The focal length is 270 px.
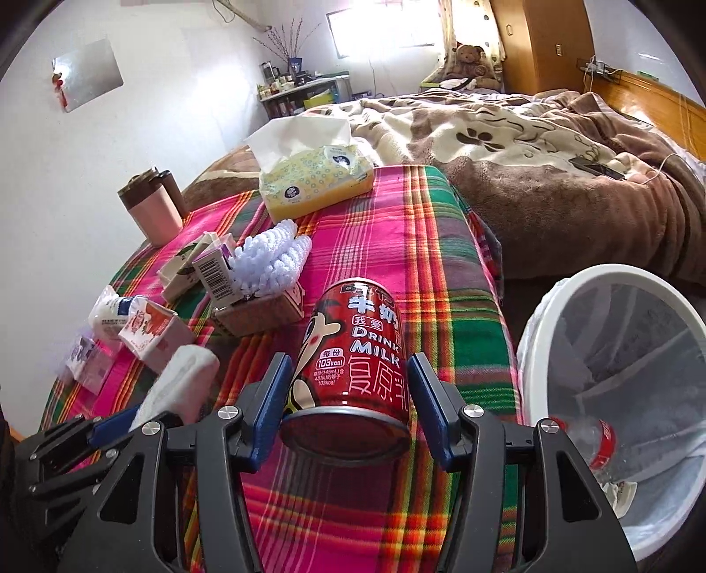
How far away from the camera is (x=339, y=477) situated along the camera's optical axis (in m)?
0.118

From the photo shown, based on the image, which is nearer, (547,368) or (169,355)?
(547,368)

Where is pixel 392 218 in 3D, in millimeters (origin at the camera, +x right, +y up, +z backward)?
(46, 74, -264)

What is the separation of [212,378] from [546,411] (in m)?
0.187

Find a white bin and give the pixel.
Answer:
(618,282)

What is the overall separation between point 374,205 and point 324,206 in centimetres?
6.0

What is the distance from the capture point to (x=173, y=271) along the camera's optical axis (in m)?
0.278

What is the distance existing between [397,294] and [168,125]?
170.1cm

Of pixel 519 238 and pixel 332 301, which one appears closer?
pixel 332 301

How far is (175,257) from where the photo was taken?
27.9 cm

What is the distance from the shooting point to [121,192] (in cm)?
31.9

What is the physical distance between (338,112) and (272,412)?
4.409 ft

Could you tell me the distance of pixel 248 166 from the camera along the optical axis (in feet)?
2.125

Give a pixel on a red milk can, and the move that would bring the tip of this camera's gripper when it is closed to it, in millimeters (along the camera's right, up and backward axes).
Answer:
(353,353), offset (2, 14, 29)

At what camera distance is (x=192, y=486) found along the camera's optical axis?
120 mm

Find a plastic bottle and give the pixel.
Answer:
[591,445]

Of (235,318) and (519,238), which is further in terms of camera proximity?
(519,238)

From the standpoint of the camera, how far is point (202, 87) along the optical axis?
1.254 metres

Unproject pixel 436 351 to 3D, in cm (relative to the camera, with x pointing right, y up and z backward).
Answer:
(5.5, -3.5, -15.6)

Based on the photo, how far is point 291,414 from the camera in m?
0.088
